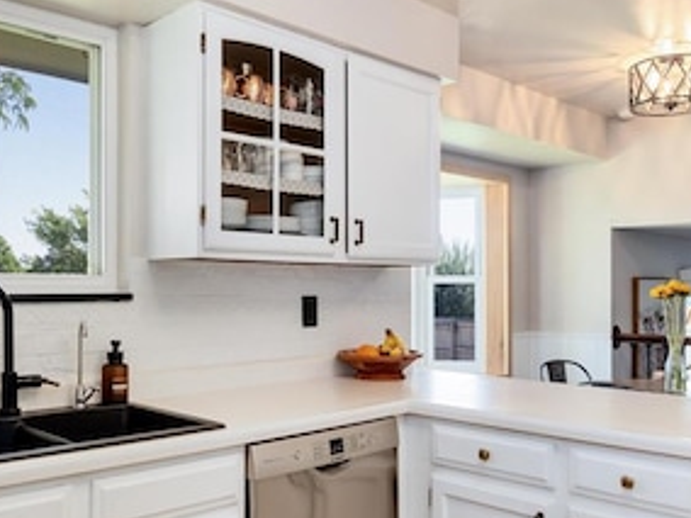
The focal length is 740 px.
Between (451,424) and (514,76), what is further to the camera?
(514,76)

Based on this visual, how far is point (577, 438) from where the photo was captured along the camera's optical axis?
201cm

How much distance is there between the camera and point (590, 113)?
16.0 ft

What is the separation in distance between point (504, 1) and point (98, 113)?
170 cm

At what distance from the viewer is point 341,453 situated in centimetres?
217

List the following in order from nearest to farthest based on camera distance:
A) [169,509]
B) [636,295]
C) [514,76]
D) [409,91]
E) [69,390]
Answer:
[169,509]
[69,390]
[409,91]
[514,76]
[636,295]

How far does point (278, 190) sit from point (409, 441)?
0.96 m

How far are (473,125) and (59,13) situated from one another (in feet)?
7.49

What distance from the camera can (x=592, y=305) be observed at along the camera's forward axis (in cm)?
502

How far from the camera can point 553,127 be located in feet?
15.0

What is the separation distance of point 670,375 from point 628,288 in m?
1.77

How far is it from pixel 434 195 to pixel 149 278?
1.25 meters

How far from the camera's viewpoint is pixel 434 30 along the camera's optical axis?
125 inches

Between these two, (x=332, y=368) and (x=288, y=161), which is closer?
(x=288, y=161)

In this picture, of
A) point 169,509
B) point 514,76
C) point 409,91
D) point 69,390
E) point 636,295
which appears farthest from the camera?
point 636,295

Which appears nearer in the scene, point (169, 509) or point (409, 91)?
point (169, 509)

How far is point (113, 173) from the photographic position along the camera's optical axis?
2511mm

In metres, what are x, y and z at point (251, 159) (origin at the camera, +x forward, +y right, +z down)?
(2.52, -0.32, -0.34)

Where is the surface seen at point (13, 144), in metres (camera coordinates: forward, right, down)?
(2.30, -1.04, -0.36)

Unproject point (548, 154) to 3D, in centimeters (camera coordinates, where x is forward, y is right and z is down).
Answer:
(481, 128, -66)

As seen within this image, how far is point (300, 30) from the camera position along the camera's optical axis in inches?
103

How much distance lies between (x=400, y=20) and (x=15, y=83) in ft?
4.87

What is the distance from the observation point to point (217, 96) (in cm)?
238
